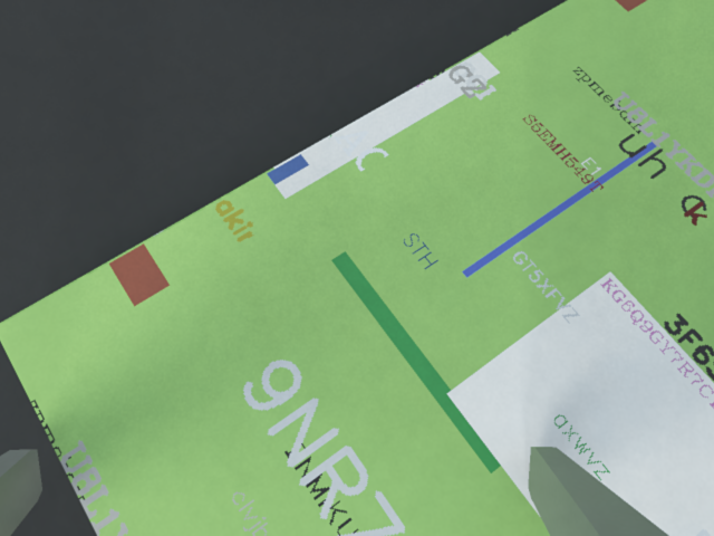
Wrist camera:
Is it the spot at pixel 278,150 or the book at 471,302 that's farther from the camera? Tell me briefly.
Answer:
The spot at pixel 278,150 is more distant.
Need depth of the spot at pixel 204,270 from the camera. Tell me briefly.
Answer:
11.2 cm.
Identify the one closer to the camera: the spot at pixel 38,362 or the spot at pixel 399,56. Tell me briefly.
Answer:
the spot at pixel 38,362
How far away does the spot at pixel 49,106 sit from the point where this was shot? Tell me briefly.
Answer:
Close to 14.2 cm.
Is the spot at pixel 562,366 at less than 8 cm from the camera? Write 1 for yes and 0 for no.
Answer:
0
